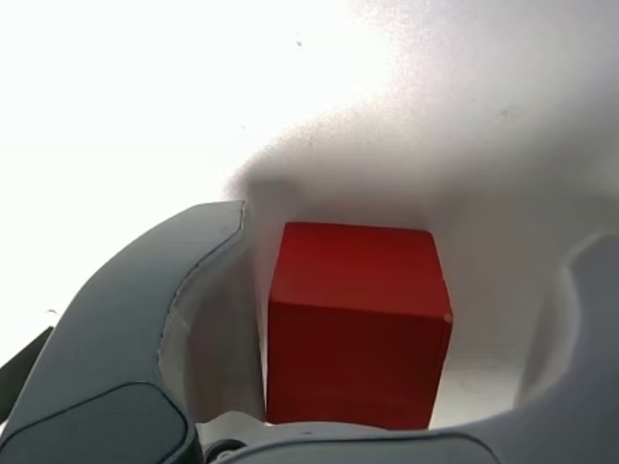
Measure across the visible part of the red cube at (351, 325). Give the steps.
True span ~ 4.0 cm
Opposite edges: (268, 321), (450, 331)
Span in pixels = sqrt((450 - 268)**2 + (331 - 321)**2) = 182 px
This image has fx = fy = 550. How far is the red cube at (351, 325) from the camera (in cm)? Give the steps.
Depth = focal length * true span / span in pixels = 550 * 4.0 / 182 = 12.1 cm
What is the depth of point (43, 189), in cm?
16.4
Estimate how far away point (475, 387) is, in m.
0.176
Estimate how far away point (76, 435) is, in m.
0.070
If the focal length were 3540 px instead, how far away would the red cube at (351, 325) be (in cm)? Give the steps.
Depth = focal length * true span / span in pixels = 3540 * 4.0 / 182 = 77.8 cm
